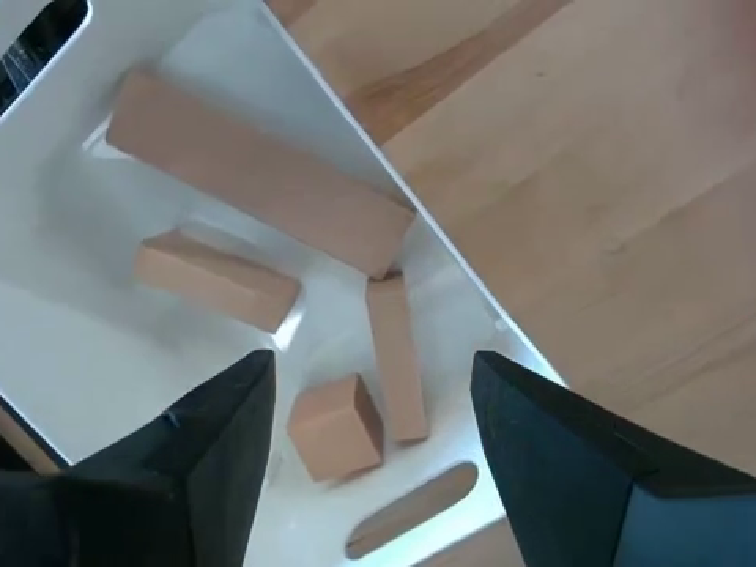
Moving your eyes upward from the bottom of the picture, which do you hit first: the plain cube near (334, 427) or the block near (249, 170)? the plain cube
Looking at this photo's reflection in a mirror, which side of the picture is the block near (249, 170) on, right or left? right
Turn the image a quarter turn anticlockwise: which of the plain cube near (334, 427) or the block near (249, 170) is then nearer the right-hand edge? the plain cube
